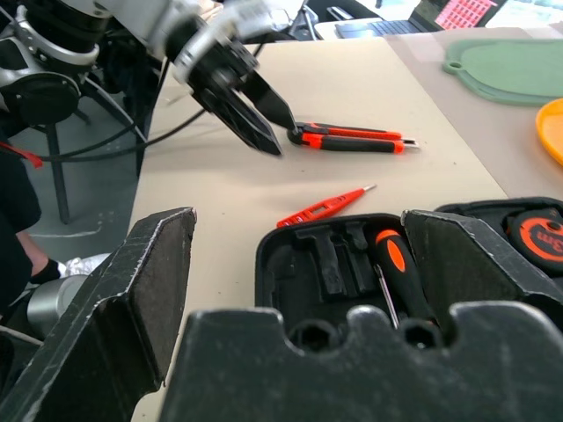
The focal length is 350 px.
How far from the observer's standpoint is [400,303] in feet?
0.847

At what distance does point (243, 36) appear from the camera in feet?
0.923

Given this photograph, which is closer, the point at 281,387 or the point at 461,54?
the point at 281,387

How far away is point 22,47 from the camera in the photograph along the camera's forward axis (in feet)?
0.987

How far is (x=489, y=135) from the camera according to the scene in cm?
43.0

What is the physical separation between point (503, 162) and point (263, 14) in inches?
12.20

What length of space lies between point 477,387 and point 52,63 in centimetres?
38.5

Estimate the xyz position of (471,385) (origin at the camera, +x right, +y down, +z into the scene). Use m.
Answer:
(0.023, 0.021, 0.041)

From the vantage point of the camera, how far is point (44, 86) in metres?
0.314

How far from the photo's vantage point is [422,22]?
3.423ft

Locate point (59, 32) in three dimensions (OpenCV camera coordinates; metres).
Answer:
(-0.191, -0.153, 0.299)

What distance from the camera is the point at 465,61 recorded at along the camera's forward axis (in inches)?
21.73

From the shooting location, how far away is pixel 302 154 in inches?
16.10

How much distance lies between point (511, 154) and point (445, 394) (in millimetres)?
449

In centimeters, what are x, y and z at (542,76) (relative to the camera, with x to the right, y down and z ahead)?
(38.6, -19.3, 51.2)

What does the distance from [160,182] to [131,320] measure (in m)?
0.342

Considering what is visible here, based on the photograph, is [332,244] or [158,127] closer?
[332,244]

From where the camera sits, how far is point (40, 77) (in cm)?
30.8

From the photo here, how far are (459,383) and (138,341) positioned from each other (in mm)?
52

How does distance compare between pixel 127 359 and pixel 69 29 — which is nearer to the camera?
pixel 127 359

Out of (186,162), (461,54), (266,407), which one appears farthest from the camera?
(461,54)

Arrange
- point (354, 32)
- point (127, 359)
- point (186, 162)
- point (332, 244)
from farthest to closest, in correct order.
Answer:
point (354, 32)
point (186, 162)
point (332, 244)
point (127, 359)

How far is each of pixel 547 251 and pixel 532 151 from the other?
0.601 feet
